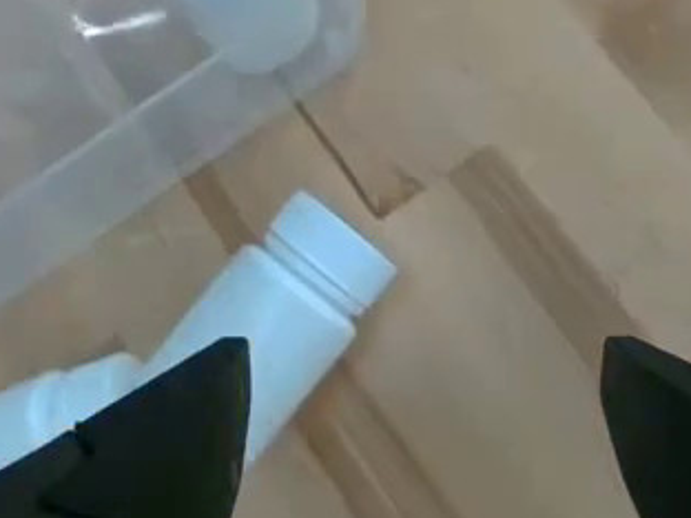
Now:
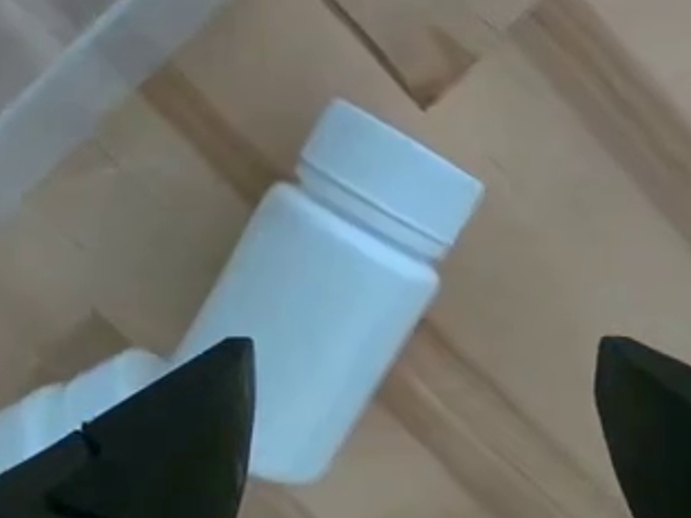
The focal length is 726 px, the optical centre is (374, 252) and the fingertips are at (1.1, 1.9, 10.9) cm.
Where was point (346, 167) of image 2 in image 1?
[298, 236]
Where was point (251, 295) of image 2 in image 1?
[214, 319]
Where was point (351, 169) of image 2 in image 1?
[301, 238]
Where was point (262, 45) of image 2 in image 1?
[272, 163]
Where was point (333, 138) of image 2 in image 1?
[293, 216]
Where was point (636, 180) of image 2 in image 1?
[537, 296]
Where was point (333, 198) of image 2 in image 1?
[285, 256]
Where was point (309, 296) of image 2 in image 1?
[252, 320]
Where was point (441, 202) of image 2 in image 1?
[363, 272]
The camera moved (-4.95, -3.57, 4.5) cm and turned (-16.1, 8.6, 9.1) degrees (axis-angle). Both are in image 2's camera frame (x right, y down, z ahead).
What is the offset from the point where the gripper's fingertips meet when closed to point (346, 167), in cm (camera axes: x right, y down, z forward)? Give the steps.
Match in image 1: (298, 236)
Lens distortion: small
Without the rotation = (298, 236) rotated by (16.1, -8.6, -9.1) degrees = (160, 45)
Disparity in x = 160 - 346 = -186 px
Pixels from centre = 160 - 374 = -214 px
Depth = (focal length * move right - pixels from centre * move ahead) / disparity = (726 * (-4.95) - (-214) * 4.5) / (-186) = (-3593.7 - (-963)) / (-186) = -2630.7 / (-186) = 14.1 cm
Right of the camera = (x - centre x) * depth / focal length = (346 - 374) * 14.1 / 726 = -0.5 cm
Down from the camera = (y - centre y) * depth / focal length = (167 - 252) * 14.1 / 726 = -1.7 cm
Offset = (right, down, depth) - fingertips = (-0.5, -1.7, 14.1) - (1.1, 1.9, 10.9) = (-1.6, -3.6, 3.2) cm
Would the fingertips close on that exact spot? no
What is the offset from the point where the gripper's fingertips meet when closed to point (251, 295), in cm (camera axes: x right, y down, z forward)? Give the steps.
Match in image 1: (214, 319)
Lens distortion: small
Without the rotation = (214, 319) rotated by (16.1, -8.6, -9.1) degrees = (90, 147)
Disparity in x = 90 - 251 = -161 px
Pixels from centre = 90 - 374 = -284 px
Depth = (focal length * move right - pixels from centre * move ahead) / disparity = (726 * (-4.95) - (-284) * 4.5) / (-161) = (-3593.7 - (-1278)) / (-161) = -2315.7 / (-161) = 14.4 cm
Right of the camera = (x - centre x) * depth / focal length = (251 - 374) * 14.4 / 726 = -2.4 cm
Down from the camera = (y - centre y) * depth / focal length = (295 - 252) * 14.4 / 726 = 0.9 cm
Offset = (right, down, depth) - fingertips = (-2.4, 0.9, 14.4) - (1.1, 1.9, 10.9) = (-3.5, -1.0, 3.5) cm
Would the fingertips close on that exact spot? no
